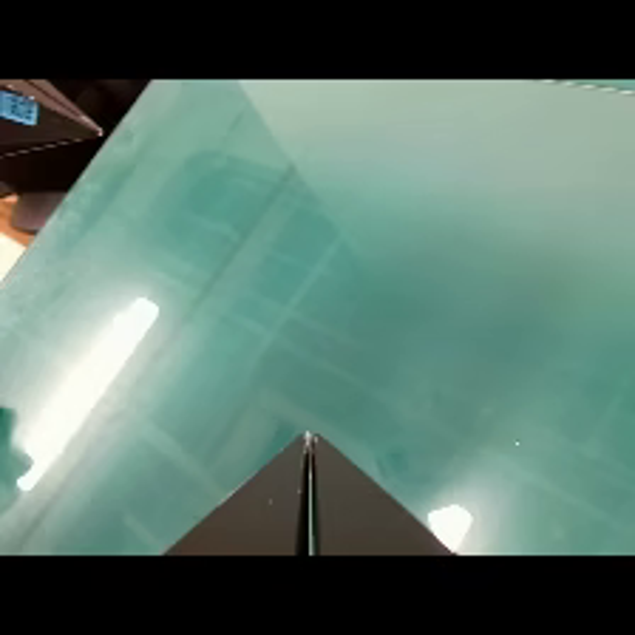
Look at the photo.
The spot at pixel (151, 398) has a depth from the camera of 61cm.
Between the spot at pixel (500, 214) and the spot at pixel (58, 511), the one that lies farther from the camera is the spot at pixel (58, 511).
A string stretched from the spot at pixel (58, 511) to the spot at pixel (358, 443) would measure 30cm.
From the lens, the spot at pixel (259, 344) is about 58cm away.
